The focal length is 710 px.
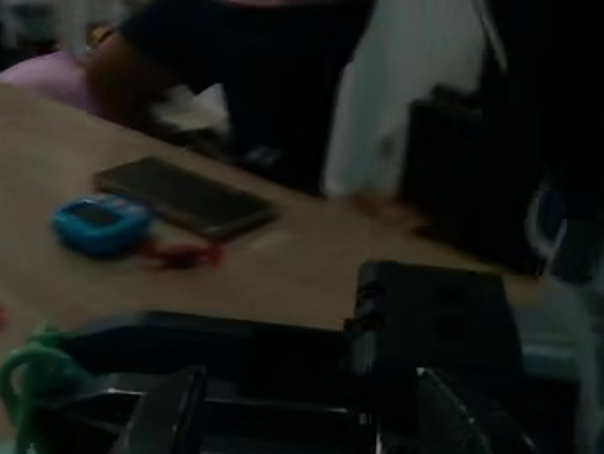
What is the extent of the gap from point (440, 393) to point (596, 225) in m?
0.060

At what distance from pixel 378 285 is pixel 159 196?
0.433 meters

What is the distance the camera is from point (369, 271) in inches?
6.59

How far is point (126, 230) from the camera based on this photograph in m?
0.495

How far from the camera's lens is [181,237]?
20.61 inches

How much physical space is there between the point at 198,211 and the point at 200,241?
38 millimetres

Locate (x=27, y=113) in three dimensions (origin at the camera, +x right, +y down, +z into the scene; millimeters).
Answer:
(-304, -124, 783)

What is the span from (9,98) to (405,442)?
818mm

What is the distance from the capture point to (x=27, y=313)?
42.1 cm

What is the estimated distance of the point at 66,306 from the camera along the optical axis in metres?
0.429

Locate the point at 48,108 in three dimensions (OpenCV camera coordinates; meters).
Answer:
(-0.285, -0.132, 0.798)

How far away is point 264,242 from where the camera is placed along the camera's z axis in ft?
1.712

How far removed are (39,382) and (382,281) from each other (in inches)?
3.09

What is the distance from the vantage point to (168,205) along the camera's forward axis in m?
0.555

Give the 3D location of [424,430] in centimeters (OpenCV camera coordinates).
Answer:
(1.8, 2.9, 10.0)

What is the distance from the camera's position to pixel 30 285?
1.482ft

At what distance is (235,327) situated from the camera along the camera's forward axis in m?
0.159
